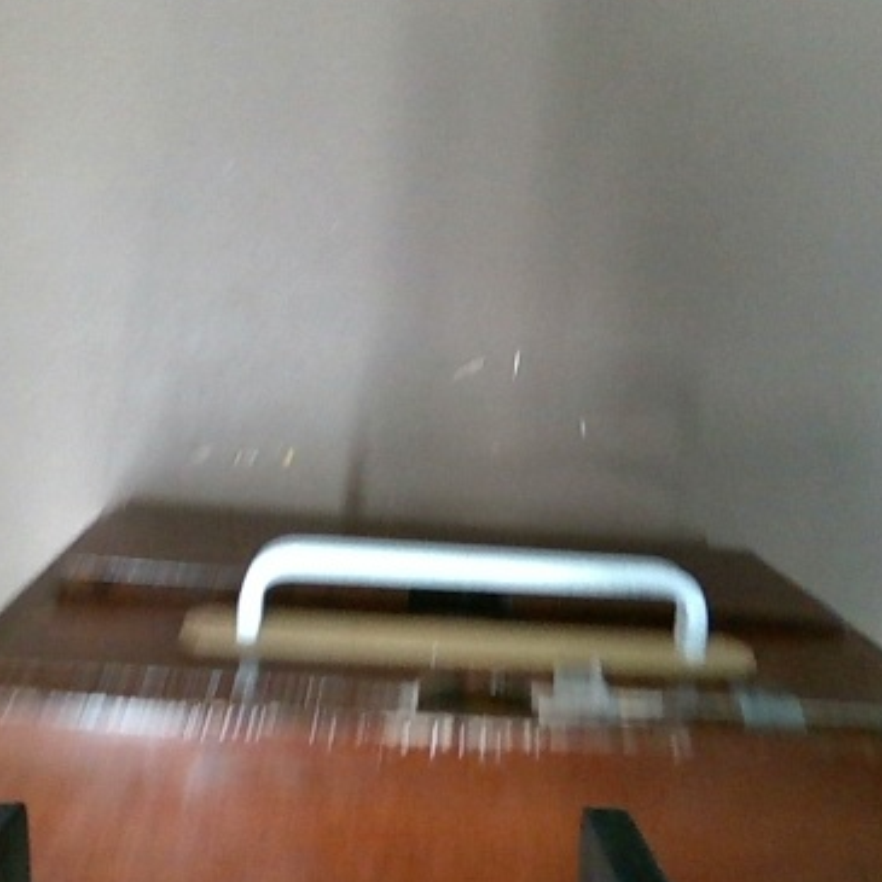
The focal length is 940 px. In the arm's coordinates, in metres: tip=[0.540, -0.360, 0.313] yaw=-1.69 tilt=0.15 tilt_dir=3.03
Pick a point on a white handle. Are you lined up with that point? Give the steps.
White handle: at (300, 556)
Going straight down, the gripper lands at: (333, 548)
Gap right in the picture ≈ -0.012 m
Gap up in the picture ≈ -0.002 m
Picture right, in the arm's axes = (cos(yaw), sin(yaw)) = (cos(-1.69), sin(-1.69)) = (-0.119, -0.993)
Picture up, in the arm's axes = (-sin(yaw), cos(yaw)) = (0.993, -0.119)
Move = gap right × picture right + gap up × picture up = -0.012 × (-0.119, -0.993) + (-0.002) × (0.993, -0.119) = (-0.001, 0.012) m
Goal = tip + move = (0.540, -0.360) + (-0.001, 0.012) = (0.539, -0.348) m
Distance to move = √((-0.001)² + 0.012²) = 0.012 m
Lined up (within 0.02 m)? 0.012 < 0.02, so yes
